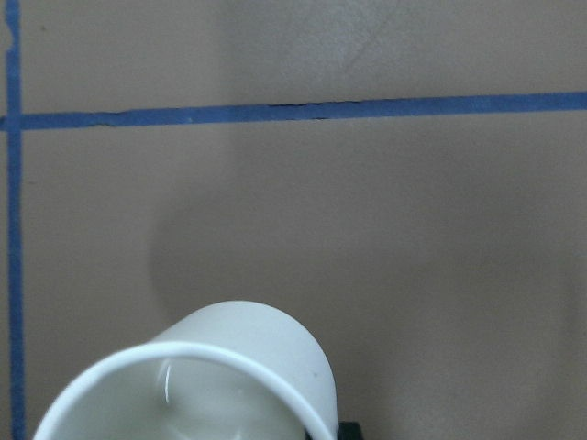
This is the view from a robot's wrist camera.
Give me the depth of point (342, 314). Point (342, 314) sits about 24.6 centimeters away.
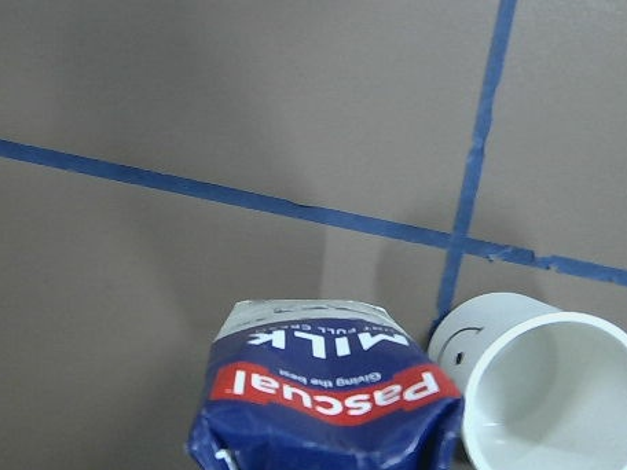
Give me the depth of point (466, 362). Point (466, 362) sits about 32.9 centimeters away.
